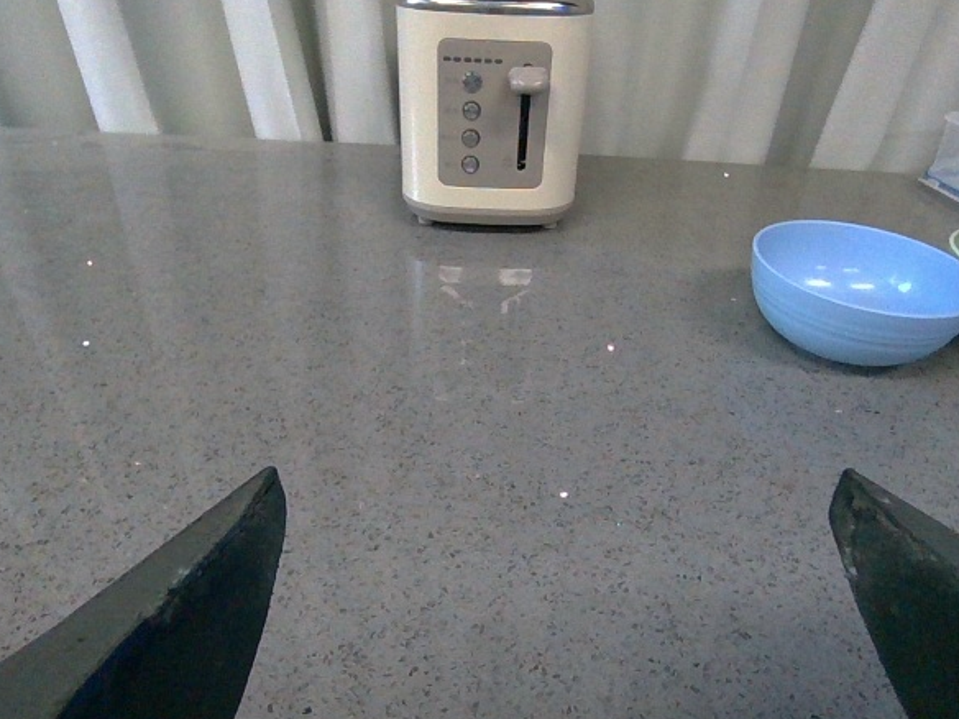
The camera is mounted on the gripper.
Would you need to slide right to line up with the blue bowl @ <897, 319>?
Yes.
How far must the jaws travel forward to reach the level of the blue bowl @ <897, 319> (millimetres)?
236 millimetres.
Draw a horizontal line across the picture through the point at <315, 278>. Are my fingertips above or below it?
Below.
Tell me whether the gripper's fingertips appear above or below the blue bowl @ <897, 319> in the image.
Below.
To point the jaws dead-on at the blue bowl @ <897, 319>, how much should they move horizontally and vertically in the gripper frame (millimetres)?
212 millimetres to the right; 90 millimetres down.
